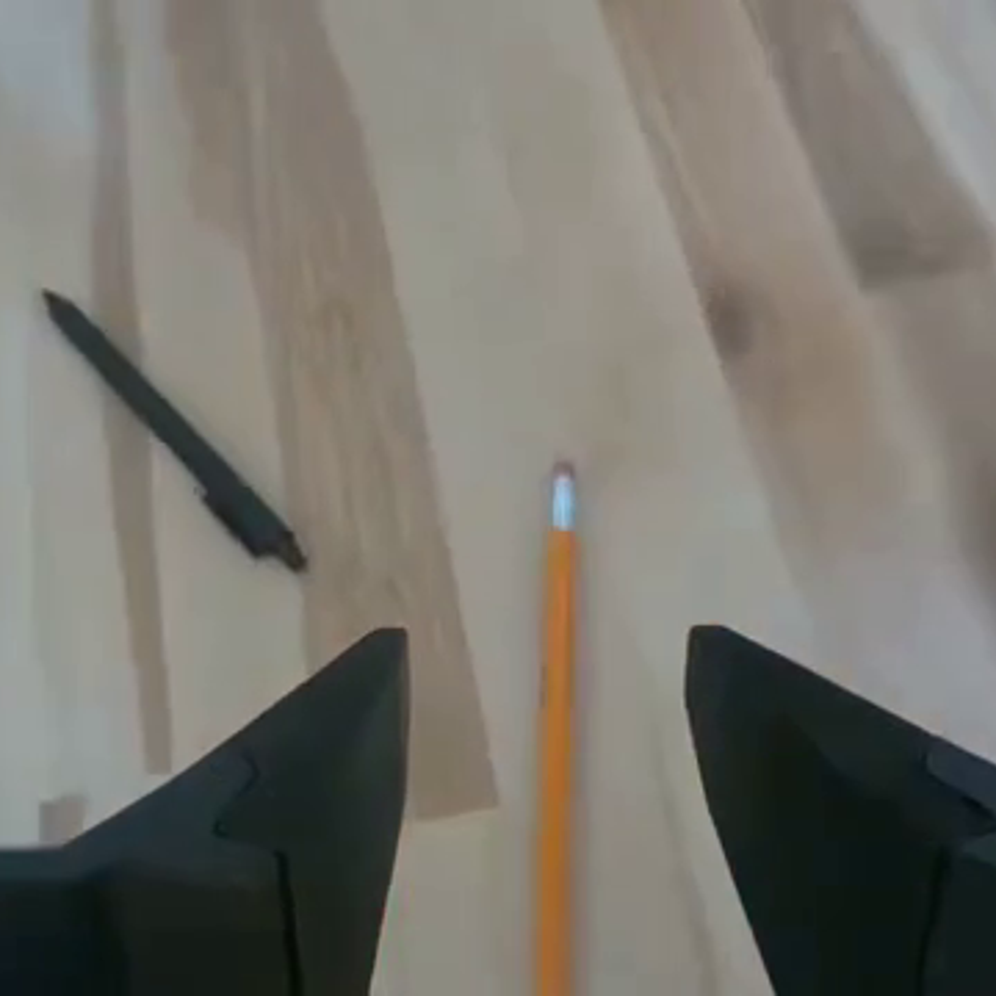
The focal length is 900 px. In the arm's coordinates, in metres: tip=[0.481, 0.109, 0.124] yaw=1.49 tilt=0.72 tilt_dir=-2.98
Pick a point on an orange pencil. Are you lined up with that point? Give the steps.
Orange pencil: at (557, 748)
Going straight down, the gripper lands at: (608, 746)
Error right in the picture ≈ -0.013 m
Error up in the picture ≈ -0.001 m
Picture right, in the arm's axes = (cos(yaw), sin(yaw)) = (cos(1.49), sin(1.49)) = (0.081, 0.997)
Picture up, in the arm's axes = (-sin(yaw), cos(yaw)) = (-0.997, 0.081)
Move = error right * picture right + error up * picture up = -0.013 * (0.081, 0.997) + (-0.001) * (-0.997, 0.081) = (0.000, -0.013) m
New position = tip + move = (0.481, 0.109) + (0.000, -0.013) = (0.481, 0.096) m
Distance to move = sqrt(0.000^2 + (-0.013)^2) = 0.013 m
Lined up (within 0.02 m)? 0.013 < 0.02, so yes
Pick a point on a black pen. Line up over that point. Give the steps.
Black pen: at (175, 427)
Going straight down, the gripper lands at: (608, 746)
Error right in the picture ≈ -0.129 m
Error up in the picture ≈ 0.098 m
Picture right, in the arm's axes = (cos(yaw), sin(yaw)) = (cos(1.49), sin(1.49)) = (0.081, 0.997)
Picture up, in the arm's axes = (-sin(yaw), cos(yaw)) = (-0.997, 0.081)
Move = error right * picture right + error up * picture up = -0.129 * (0.081, 0.997) + 0.098 * (-0.997, 0.081) = (-0.108, -0.121) m
New position = tip + move = (0.481, 0.109) + (-0.108, -0.121) = (0.373, -0.012) m
Distance to move = sqrt((-0.108)^2 + (-0.121)^2) = 0.162 m
Lined up before moving (within 0.02 m)? 0.162 >= 0.02, so no
